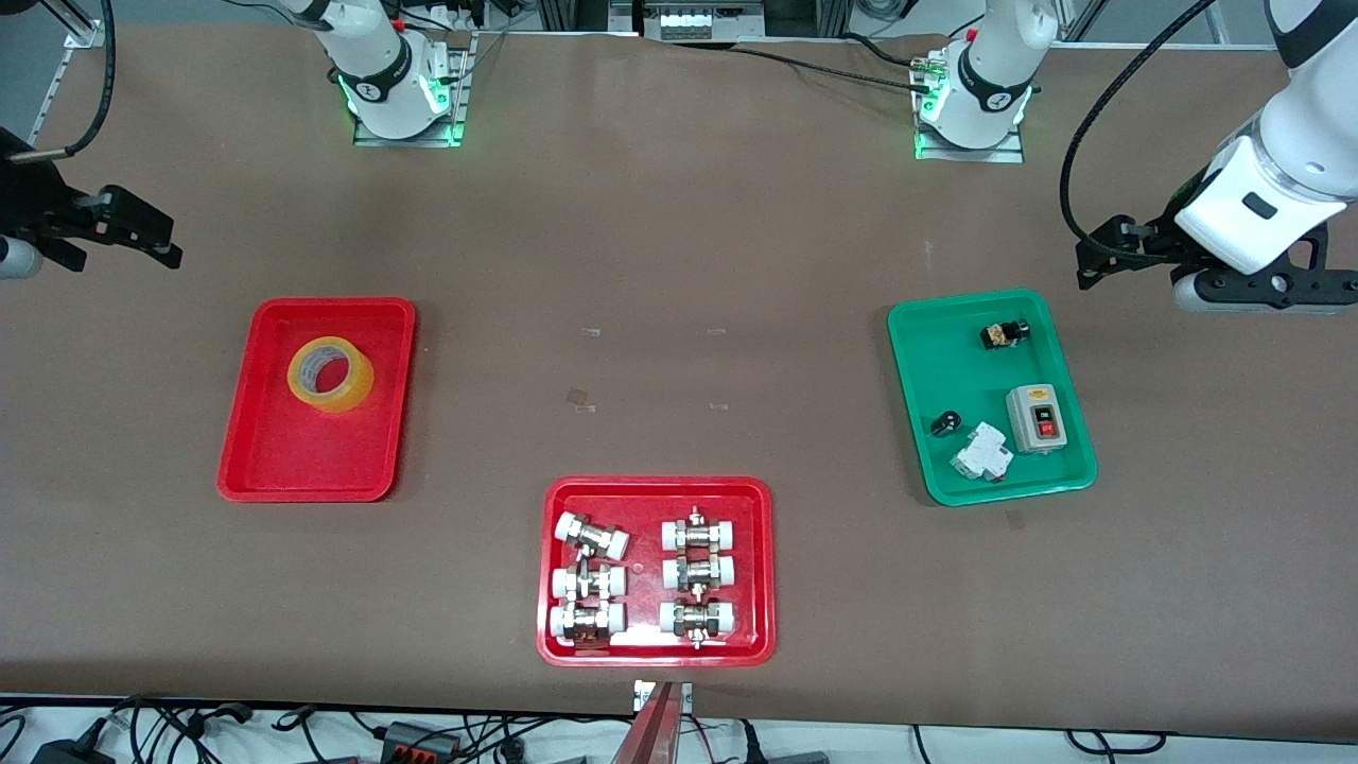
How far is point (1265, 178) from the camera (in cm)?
46.3
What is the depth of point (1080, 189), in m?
1.230
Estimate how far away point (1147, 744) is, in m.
0.951
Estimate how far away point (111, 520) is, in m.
1.046
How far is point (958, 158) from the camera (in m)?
1.256
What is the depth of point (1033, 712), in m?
0.960
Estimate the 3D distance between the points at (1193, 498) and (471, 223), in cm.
124.7
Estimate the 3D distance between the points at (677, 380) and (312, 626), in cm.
64.6
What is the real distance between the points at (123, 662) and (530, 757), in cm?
59.7
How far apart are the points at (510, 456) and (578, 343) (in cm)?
21.4
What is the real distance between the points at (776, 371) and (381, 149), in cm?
82.7
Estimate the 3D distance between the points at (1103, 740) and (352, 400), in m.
1.207
